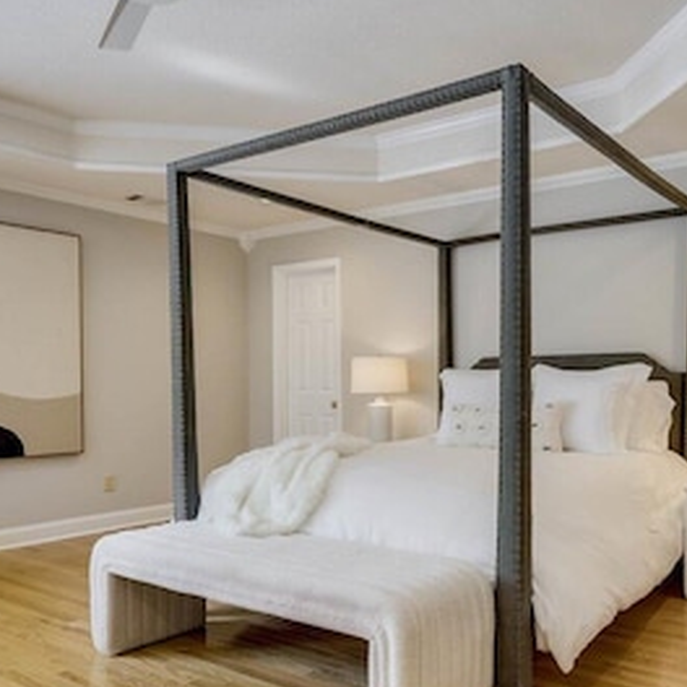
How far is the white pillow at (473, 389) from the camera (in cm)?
437.1
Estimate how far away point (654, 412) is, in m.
3.959
